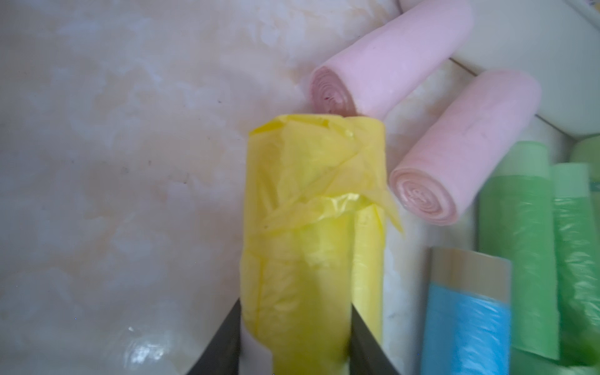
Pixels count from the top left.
The distance from the camera to the point at <101, 312> is 4.4 inches.
Ranking the point at <127, 170> and the point at <287, 45> by depth, the farther comes out as the point at <287, 45>.
The photo places the point at <181, 97> at a depth of 5.4 inches.
The z-distance from the camera to the point at <189, 351> is 4.7 inches.
From where the picture was taken, the point at <226, 88> is about 5.8 inches away.
The point at <458, 174> appears at a camera distance of 5.1 inches.
